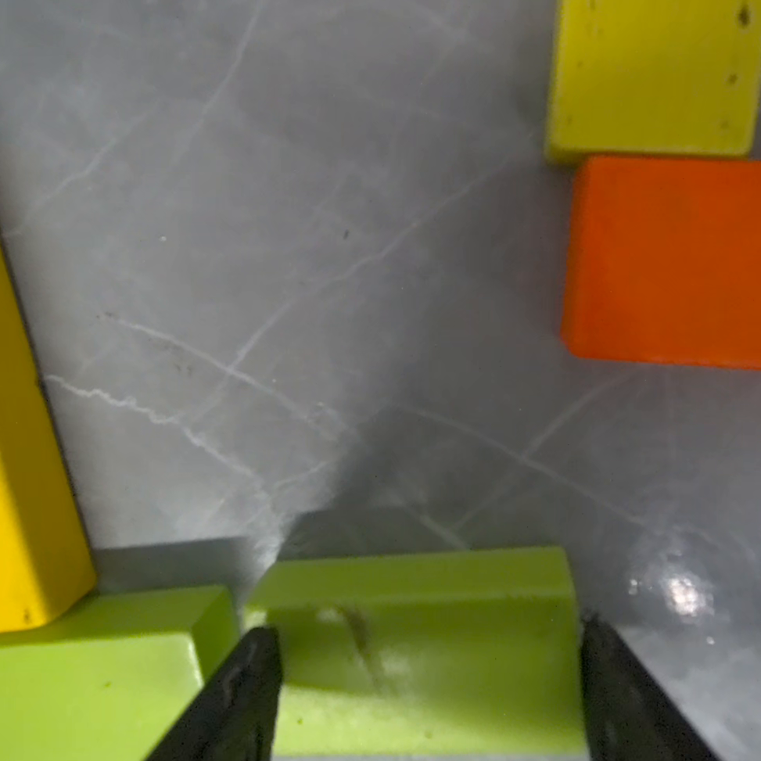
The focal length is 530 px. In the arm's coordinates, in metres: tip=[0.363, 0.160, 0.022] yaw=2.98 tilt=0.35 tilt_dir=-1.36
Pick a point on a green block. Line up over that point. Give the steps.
Green block: at (421, 710)
Spot straight below the gripper: (409, 658)
Error right in the image ≈ 0.003 m
Error up in the image ≈ -0.005 m
Image right, in the arm's axes = (cos(yaw), sin(yaw)) = (cos(2.98), sin(2.98)) = (-0.987, 0.161)
Image up, in the arm's axes = (-sin(yaw), cos(yaw)) = (-0.161, -0.987)
Move = error right · image right + error up · image up = 0.003 · (-0.987, 0.161) + (-0.005) · (-0.161, -0.987) = (-0.002, 0.005) m
New position = tip + move = (0.363, 0.160) + (-0.002, 0.005) = (0.361, 0.165) m
Distance to move = √((-0.002)² + 0.005²) = 0.005 m
Lined up before the move (within 0.02 m)? 0.005 < 0.02, so yes
